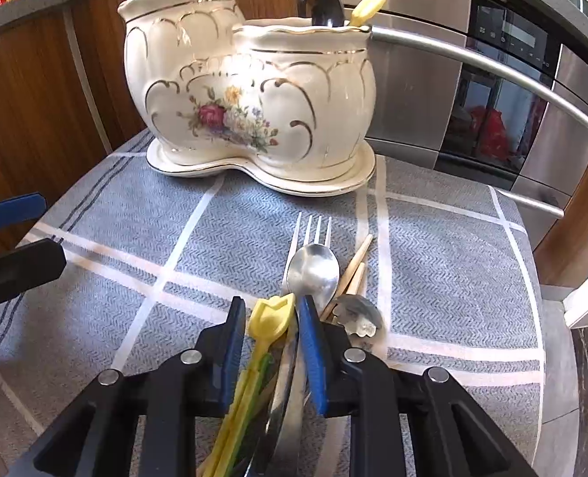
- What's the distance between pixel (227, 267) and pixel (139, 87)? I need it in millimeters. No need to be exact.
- 129 millimetres
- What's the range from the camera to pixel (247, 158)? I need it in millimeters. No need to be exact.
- 185 millimetres
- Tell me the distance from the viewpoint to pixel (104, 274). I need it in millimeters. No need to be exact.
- 147 millimetres
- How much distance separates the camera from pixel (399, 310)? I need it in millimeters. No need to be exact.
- 138 millimetres
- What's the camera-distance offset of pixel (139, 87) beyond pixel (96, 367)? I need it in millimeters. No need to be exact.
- 28 millimetres
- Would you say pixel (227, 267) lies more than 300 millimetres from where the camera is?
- no
